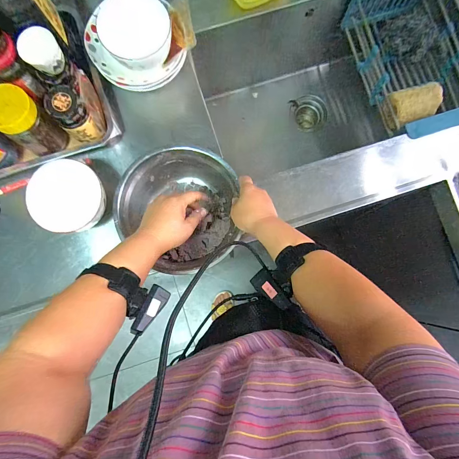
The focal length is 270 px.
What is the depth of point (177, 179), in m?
0.492
